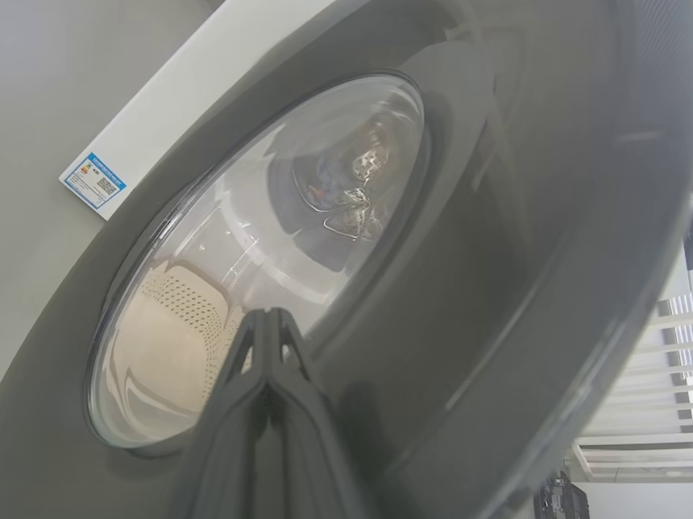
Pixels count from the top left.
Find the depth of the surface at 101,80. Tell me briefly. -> 0.678 metres.
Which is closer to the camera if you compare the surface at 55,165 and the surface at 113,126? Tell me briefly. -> The surface at 113,126, by the look of it.
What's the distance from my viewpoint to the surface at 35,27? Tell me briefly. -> About 0.595 metres.
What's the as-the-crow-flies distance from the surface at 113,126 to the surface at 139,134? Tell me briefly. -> My estimate is 0.039 metres.
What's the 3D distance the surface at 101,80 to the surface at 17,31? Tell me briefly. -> approx 0.152 metres
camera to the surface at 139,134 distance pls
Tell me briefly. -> Roughly 0.477 metres.
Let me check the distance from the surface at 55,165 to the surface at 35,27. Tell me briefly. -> About 0.274 metres apart.
